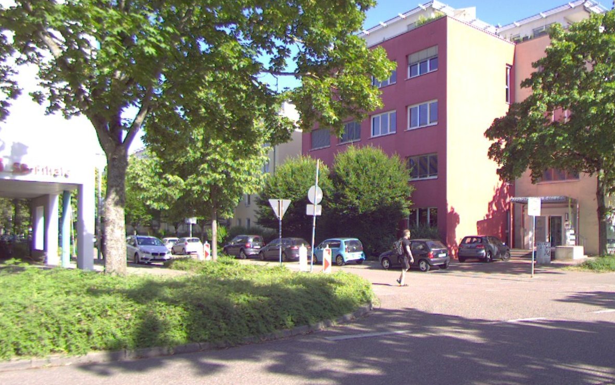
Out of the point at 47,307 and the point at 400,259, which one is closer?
the point at 47,307

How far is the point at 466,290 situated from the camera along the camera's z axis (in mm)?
13515

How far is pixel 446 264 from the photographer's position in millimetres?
23866

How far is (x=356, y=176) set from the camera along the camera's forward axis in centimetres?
3103

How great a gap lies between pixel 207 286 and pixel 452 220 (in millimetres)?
26871

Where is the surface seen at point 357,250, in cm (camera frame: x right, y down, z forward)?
(285, 315, 2840)

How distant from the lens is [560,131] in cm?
1998

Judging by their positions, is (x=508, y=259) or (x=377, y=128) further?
(x=377, y=128)

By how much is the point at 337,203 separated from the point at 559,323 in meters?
23.2

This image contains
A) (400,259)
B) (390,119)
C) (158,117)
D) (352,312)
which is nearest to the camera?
(352,312)

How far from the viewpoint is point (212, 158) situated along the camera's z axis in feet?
65.2

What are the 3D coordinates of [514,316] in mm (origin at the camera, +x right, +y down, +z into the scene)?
(3785, 2170, 9000)

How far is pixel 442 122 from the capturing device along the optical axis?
32406mm

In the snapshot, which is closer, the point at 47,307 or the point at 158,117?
the point at 47,307

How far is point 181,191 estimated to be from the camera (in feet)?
69.7

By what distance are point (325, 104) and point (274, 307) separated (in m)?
4.11

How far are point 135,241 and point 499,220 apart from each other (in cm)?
2416

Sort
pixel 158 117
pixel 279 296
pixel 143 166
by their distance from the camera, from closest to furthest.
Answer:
1. pixel 279 296
2. pixel 158 117
3. pixel 143 166

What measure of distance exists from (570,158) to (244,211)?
39.4 m

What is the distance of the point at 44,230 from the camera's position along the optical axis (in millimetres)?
24648

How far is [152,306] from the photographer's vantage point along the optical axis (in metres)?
7.10

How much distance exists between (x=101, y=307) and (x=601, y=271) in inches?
748

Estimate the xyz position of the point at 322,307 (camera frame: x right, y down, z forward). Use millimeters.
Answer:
(279, 1968, 9022)
